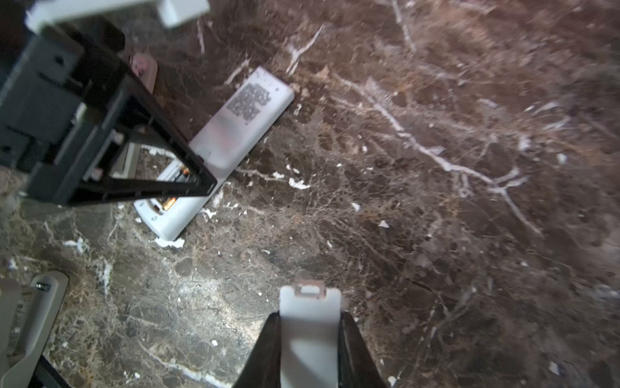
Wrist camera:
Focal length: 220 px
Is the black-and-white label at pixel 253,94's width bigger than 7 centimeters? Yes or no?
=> No.
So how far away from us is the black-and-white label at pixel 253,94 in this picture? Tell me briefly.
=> Depth: 21.9 centimeters.
